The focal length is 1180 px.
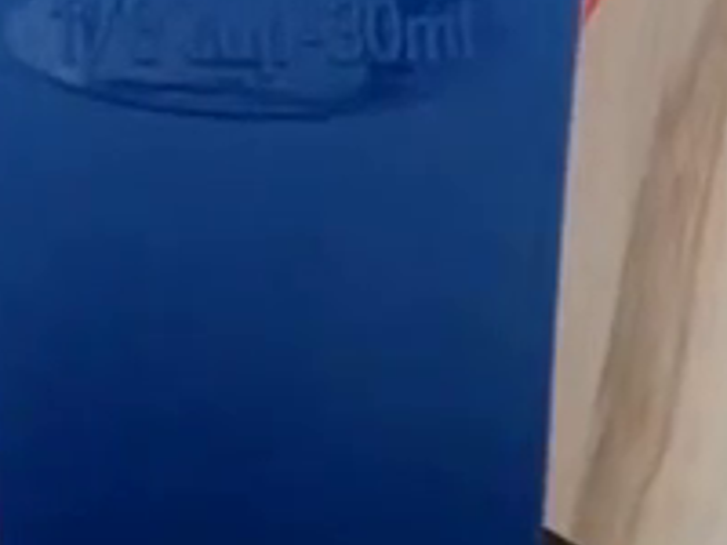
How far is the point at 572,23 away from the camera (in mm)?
72

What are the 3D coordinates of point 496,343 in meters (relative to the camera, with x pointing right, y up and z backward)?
(0.007, -0.004, -0.073)

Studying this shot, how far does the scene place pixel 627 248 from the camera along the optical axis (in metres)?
0.155

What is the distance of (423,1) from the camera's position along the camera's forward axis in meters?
0.070

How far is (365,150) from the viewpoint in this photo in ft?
0.229

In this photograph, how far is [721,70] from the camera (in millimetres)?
163

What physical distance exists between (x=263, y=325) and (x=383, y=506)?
13 mm

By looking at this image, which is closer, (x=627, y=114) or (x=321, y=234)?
(x=321, y=234)

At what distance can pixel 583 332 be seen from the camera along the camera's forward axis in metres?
0.151

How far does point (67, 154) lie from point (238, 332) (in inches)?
0.57

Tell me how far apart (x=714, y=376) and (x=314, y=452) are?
0.095m

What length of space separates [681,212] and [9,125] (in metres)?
0.110

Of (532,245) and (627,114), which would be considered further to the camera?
(627,114)

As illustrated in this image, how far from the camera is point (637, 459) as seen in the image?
151mm

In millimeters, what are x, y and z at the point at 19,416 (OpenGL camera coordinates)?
(-20, -8, -67)

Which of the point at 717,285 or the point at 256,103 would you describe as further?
the point at 717,285

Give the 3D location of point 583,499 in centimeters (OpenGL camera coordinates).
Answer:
(2.5, -2.7, -14.8)

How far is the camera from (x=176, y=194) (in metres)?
0.067

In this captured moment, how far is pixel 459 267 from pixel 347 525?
0.017 m

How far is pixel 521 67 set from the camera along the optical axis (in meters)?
0.072
